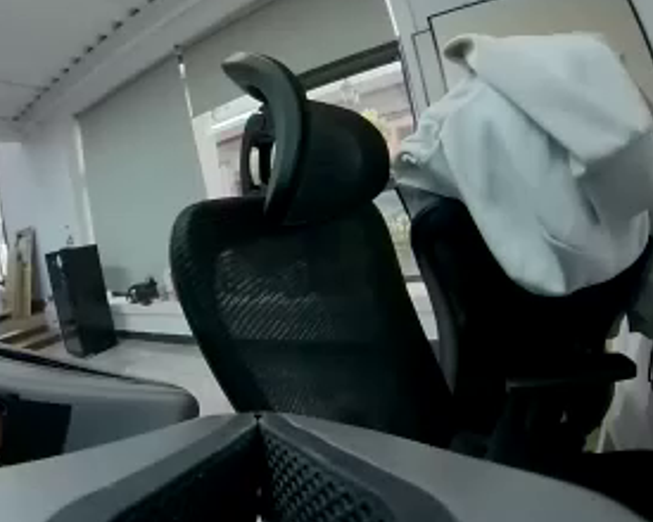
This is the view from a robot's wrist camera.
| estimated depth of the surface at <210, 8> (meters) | 1.88 |
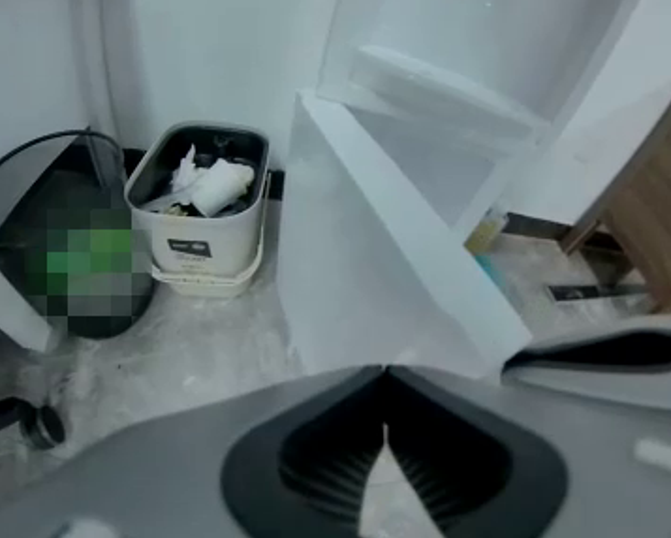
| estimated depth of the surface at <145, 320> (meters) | 0.47 |
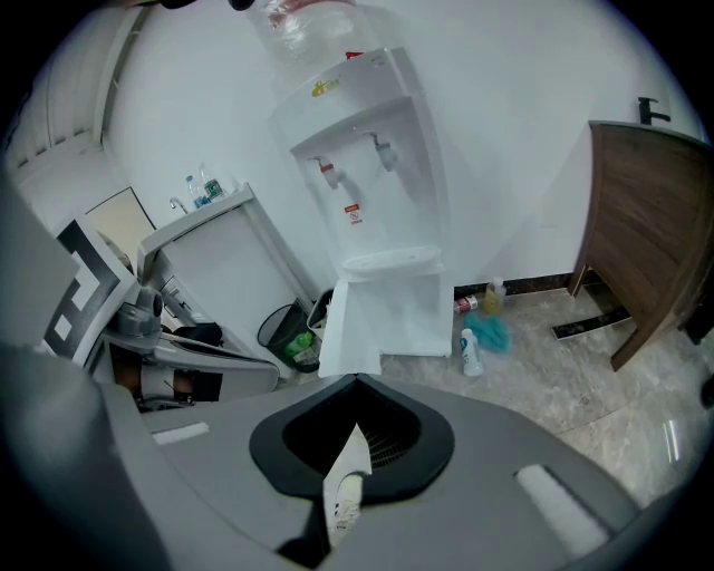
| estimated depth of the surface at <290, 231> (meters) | 0.70 |
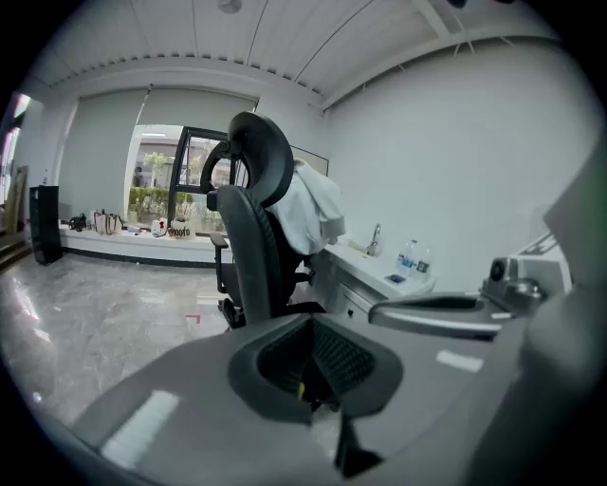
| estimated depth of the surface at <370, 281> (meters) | 0.57 |
